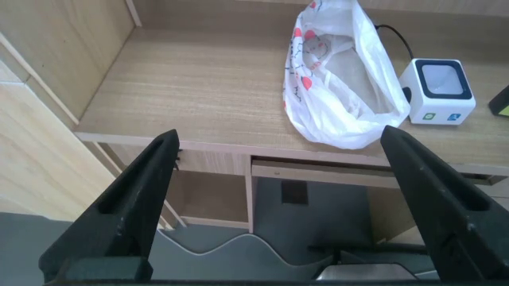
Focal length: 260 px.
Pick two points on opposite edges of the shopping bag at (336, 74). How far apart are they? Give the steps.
Real span: about 20.2 cm
Opposite edges: (283, 98), (385, 53)
Span in the image = sqrt((385 - 283)^2 + (98 - 53)^2) = 111 px
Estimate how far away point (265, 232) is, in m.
1.068
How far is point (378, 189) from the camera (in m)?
1.048
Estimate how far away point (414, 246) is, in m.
1.062
